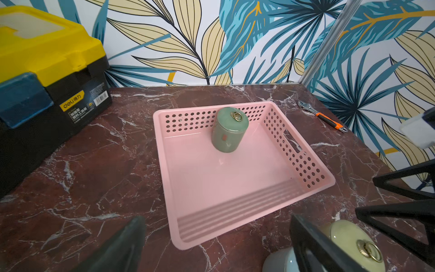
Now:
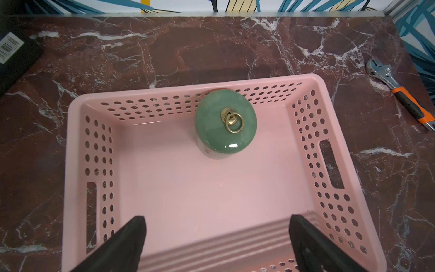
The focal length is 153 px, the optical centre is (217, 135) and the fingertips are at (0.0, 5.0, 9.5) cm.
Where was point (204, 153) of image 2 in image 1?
[219, 147]
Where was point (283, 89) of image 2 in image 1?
[256, 110]
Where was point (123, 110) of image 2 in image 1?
[173, 122]
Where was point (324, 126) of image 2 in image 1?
[282, 123]
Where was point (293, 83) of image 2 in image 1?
[261, 106]
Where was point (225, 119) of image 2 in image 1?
[233, 115]
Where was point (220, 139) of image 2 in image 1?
[232, 124]
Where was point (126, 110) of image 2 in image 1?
[175, 123]
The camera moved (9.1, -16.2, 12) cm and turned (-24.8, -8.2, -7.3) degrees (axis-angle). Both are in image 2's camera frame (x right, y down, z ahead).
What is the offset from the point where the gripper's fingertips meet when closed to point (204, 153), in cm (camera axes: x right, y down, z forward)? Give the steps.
Match in image 1: (219, 147)
Lens distortion: small
Without the rotation = (219, 147) rotated by (24.8, 8.2, 7.3) degrees = (245, 80)
Disparity in y = 80 - 153 = -73 px
Pixels from centre = 80 - 135 = -55 px
Depth = (focal length * move down - pixels from centre * move ahead) / disparity = (153 * (-16.2) - (-55) * 12) / (-73) = (-2478.6 - (-660)) / (-73) = -1818.6 / (-73) = 24.9 cm
Right of the camera ~ -2.0 cm
Down from the camera ~ 2.7 cm
From the fingertips = (right, down, depth) - fingertips = (-2.0, 2.7, 24.9) - (0.0, 5.0, 9.5) = (-2.0, -2.3, 15.4) cm
Would the fingertips close on that exact spot? no
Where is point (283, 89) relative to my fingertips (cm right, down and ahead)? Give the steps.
Match in image 1: (256, 110)
Lens distortion: small
Without the rotation = (256, 110) rotated by (24.8, 8.2, 7.3) degrees = (299, 36)
Disparity in y = 36 - 89 = -53 px
Pixels from centre = 36 - 135 = -99 px
Depth = (focal length * move down - pixels from centre * move ahead) / disparity = (153 * (-16.2) - (-99) * 12) / (-53) = (-2478.6 - (-1188)) / (-53) = -1290.6 / (-53) = 24.4 cm
Right of the camera ~ 10.6 cm
Down from the camera ~ -6.8 cm
From the fingertips = (right, down, depth) - fingertips = (10.6, -6.8, 24.4) - (0.0, 5.0, 9.5) = (10.6, -11.8, 14.9) cm
Would the fingertips close on that exact spot? no
